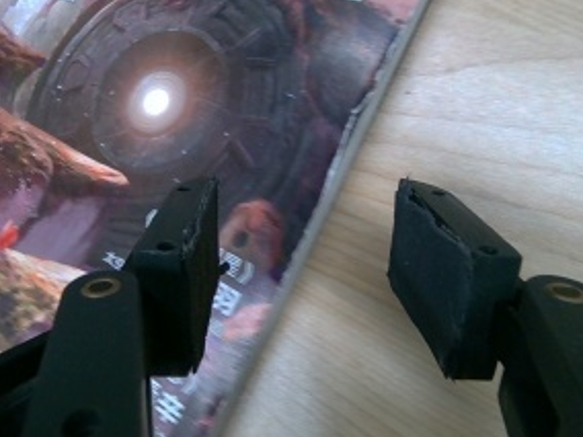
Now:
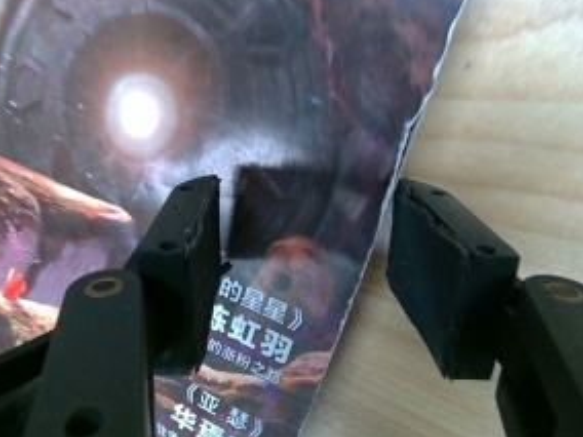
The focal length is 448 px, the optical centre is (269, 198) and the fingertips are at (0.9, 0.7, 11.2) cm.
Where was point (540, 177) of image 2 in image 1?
[459, 178]
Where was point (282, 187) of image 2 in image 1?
[254, 159]
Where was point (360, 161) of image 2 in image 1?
[317, 140]
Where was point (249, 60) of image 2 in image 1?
[247, 66]
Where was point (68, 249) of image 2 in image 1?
[66, 205]
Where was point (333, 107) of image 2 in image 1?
[302, 100]
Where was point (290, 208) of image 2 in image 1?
[257, 176]
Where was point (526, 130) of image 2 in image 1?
[449, 141]
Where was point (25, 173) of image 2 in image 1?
[50, 140]
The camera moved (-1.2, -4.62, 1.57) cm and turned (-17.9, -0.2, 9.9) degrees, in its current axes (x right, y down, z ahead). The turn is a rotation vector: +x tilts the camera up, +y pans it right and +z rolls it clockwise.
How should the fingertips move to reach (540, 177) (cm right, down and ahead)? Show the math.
Match in image 1: (459, 178)
Lens distortion: small
Without the rotation = (459, 178) rotated by (17.9, 0.2, -9.9) degrees = (456, -5)
Shift in y = -5 - 177 = -182 px
Pixels from centre = -5 - 198 = -203 px
Depth = (focal length * move down - pixels from centre * move ahead) / shift = (448 * (-4.62) - (-203) * 1.57) / (-182) = (-2069.76 - (-318.71)) / (-182) = -1751.05 / (-182) = 9.6 cm
Right of the camera = (x - centre x) * depth / focal length = (540 - 269) * 9.6 / 448 = 5.8 cm
Down from the camera = (y - centre y) * depth / focal length = (177 - 198) * 9.6 / 448 = -0.5 cm
From the fingertips = (right, down, depth) - fingertips = (5.8, -0.5, 9.6) - (0.9, 0.7, 11.2) = (4.9, -1.2, -1.6) cm
Between the fingers? maybe
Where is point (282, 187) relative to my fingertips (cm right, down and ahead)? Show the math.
Match in image 1: (254, 159)
Lens distortion: small
Without the rotation = (254, 159) rotated by (17.9, 0.2, -9.9) degrees = (235, 13)
Shift in y = 13 - 187 = -174 px
Pixels from centre = 13 - 198 = -185 px
Depth = (focal length * move down - pixels from centre * move ahead) / shift = (448 * (-4.62) - (-185) * 1.57) / (-174) = (-2069.76 - (-290.45)) / (-174) = -1779.31 / (-174) = 10.2 cm
Right of the camera = (x - centre x) * depth / focal length = (282 - 269) * 10.2 / 448 = 0.3 cm
Down from the camera = (y - centre y) * depth / focal length = (187 - 198) * 10.2 / 448 = -0.3 cm
From the fingertips = (right, down, depth) - fingertips = (0.3, -0.3, 10.2) - (0.9, 0.7, 11.2) = (-0.6, -1.0, -1.0) cm
Between the fingers? maybe
